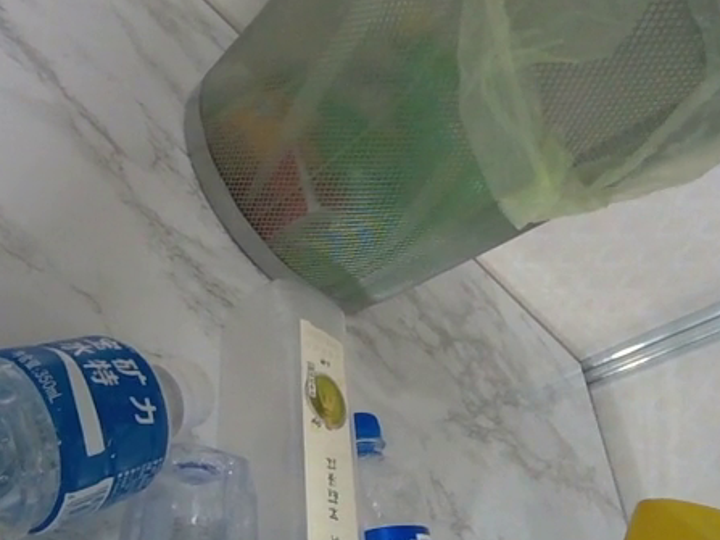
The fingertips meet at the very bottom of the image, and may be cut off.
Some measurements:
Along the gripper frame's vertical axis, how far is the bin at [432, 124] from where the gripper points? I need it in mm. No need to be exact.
Up by 6 mm
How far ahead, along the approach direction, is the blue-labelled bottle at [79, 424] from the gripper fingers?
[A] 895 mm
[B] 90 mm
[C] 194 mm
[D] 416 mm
[B]
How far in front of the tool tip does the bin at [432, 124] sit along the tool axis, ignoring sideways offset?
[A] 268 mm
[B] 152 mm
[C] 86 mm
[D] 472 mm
[A]
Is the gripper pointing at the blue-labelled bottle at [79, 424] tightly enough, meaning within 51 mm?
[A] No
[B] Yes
[A]
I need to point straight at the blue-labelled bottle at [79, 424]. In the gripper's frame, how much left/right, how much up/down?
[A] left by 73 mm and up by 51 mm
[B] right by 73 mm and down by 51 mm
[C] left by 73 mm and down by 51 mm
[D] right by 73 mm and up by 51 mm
[C]
